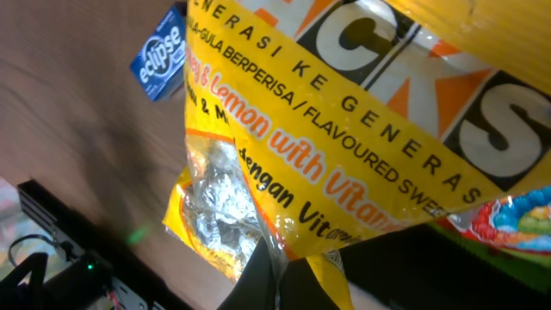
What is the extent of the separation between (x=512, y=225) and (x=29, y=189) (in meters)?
0.61

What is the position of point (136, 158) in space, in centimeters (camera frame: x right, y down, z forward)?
(-15.1, 0.5, 30.8)

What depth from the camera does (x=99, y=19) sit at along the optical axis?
26.1 centimetres

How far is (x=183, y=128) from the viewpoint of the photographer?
0.854ft

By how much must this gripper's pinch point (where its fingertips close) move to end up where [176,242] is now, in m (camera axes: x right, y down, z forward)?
(-0.113, 0.070, 0.234)

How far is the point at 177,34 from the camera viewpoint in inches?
7.87

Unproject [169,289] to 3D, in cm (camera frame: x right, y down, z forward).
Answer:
(-14.1, 18.5, 37.7)

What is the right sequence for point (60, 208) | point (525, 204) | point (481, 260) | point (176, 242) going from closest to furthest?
point (525, 204)
point (481, 260)
point (176, 242)
point (60, 208)

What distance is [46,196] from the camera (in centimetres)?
45.0

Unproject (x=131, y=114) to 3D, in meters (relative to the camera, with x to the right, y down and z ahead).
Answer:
(-0.146, -0.041, 0.287)

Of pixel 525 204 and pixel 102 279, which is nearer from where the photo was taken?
pixel 525 204

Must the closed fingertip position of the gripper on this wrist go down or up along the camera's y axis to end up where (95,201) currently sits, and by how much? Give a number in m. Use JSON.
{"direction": "down", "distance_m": 0.030}

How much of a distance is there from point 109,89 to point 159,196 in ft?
0.41

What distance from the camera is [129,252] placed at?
39.1 centimetres

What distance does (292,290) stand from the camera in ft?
0.20

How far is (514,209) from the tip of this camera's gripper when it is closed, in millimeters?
124

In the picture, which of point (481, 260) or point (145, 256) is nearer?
point (481, 260)

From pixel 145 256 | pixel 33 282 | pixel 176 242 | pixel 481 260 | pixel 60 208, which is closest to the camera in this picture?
pixel 481 260

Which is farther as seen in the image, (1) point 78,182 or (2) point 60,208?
(2) point 60,208

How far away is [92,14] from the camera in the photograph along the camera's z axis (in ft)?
0.86

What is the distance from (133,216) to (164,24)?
9.82 inches

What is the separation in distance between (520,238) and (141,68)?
0.896ft

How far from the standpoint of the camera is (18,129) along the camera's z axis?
41.4 centimetres

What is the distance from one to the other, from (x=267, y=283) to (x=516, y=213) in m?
0.14

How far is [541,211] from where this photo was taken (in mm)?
131

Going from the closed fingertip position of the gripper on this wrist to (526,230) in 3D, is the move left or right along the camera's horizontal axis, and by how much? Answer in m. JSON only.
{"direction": "right", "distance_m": 0.125}

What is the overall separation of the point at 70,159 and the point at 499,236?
456mm
